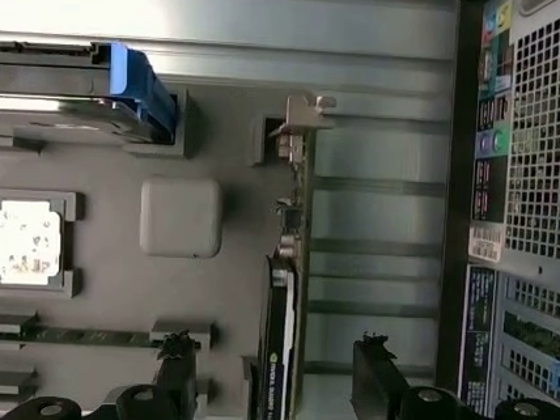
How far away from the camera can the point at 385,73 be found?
333 mm

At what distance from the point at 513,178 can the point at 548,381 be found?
10.5cm

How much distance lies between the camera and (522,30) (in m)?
0.275

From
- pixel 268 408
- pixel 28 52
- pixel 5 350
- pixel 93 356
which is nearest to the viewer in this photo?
pixel 28 52

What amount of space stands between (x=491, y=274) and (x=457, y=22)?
0.511 ft

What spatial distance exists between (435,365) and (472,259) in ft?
0.233

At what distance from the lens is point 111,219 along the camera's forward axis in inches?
12.47

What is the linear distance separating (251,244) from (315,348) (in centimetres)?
8.1

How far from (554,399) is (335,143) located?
0.182 meters

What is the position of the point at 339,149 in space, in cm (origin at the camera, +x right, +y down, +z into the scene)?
(3.8, -3.9, 33.3)

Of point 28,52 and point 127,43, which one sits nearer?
point 28,52

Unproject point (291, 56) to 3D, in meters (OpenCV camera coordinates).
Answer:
(0.007, -0.098, 0.328)

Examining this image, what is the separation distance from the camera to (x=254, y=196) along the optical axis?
0.326 meters

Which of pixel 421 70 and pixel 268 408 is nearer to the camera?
pixel 268 408

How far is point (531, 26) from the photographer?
0.267m

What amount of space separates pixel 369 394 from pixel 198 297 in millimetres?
208

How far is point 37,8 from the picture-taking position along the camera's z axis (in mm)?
314

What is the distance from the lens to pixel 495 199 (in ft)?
0.974

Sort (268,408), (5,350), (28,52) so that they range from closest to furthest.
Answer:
(28,52)
(268,408)
(5,350)

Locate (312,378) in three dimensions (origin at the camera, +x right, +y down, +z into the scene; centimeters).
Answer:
(2.0, 11.0, 33.9)

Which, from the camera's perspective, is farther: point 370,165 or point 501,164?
point 370,165

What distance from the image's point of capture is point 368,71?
332 millimetres

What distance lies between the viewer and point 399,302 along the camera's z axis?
0.340 metres
